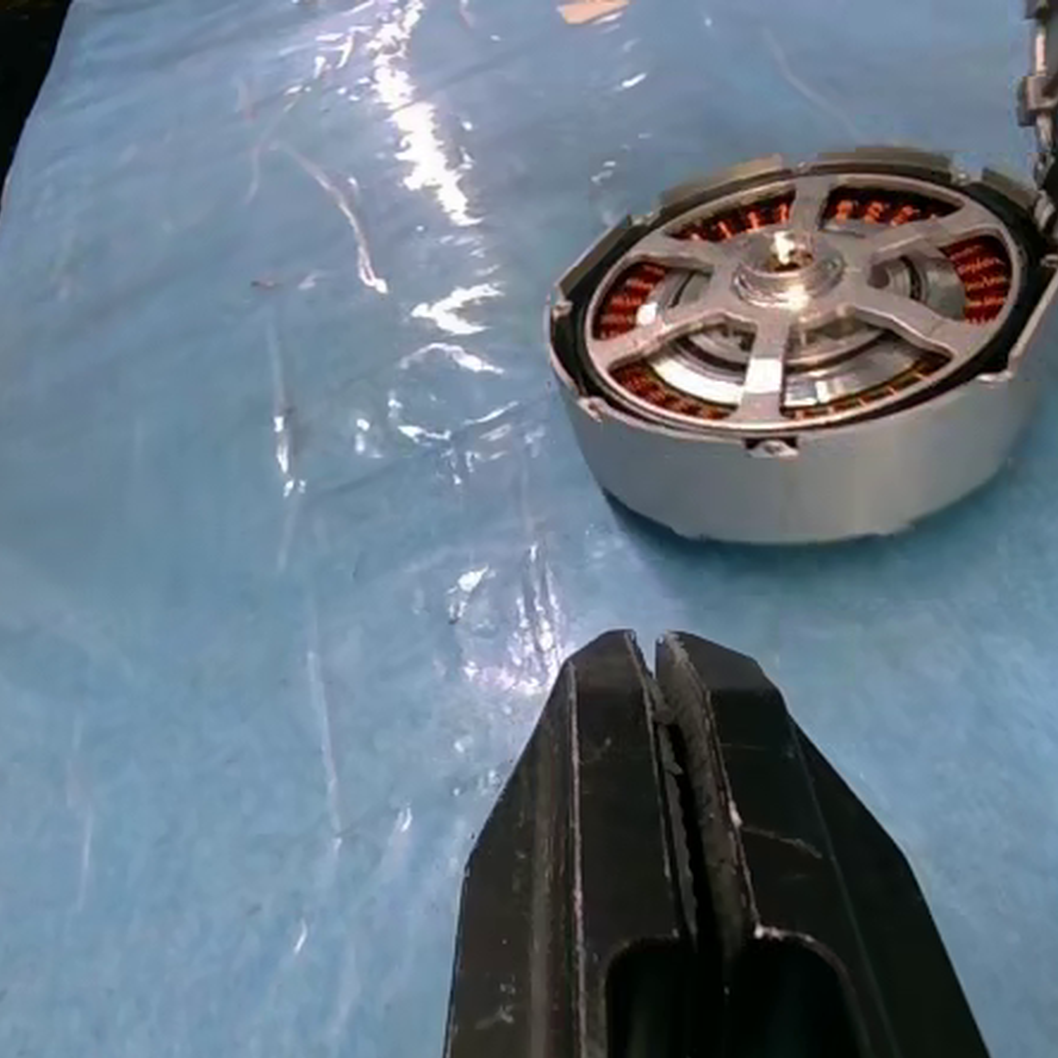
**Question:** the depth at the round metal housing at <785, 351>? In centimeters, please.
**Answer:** Approximately 16.7 centimeters

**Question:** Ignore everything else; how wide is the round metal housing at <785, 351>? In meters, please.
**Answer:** Approximately 0.083 meters

